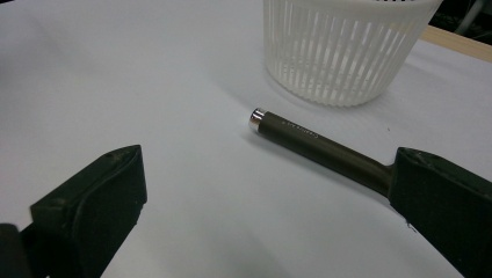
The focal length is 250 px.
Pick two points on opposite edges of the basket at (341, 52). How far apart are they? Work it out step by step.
True span ≈ 11.9 cm
Edges: (265, 53), (409, 53)
Apparent span = 409 − 265 = 144 px
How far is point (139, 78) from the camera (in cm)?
26.4
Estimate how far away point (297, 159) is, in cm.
19.4
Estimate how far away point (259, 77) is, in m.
0.261
